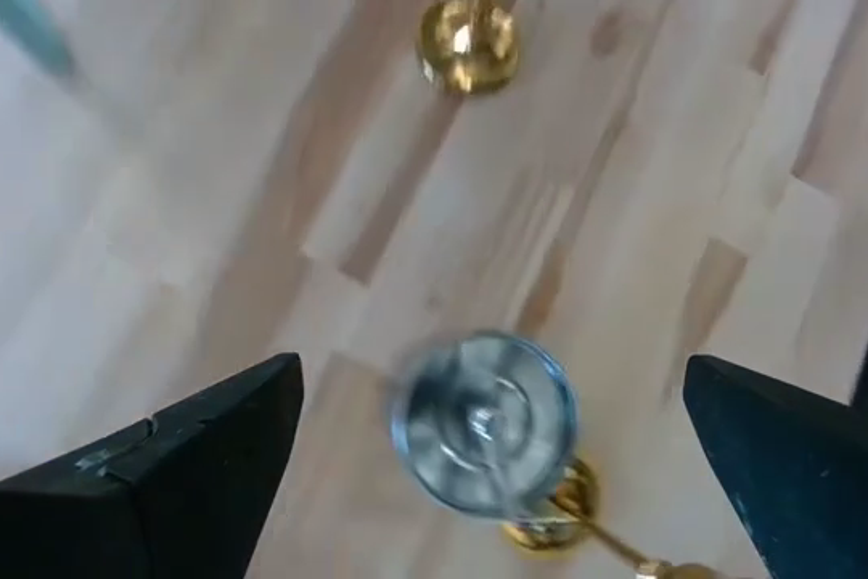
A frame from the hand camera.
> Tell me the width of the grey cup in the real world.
About 77 mm.
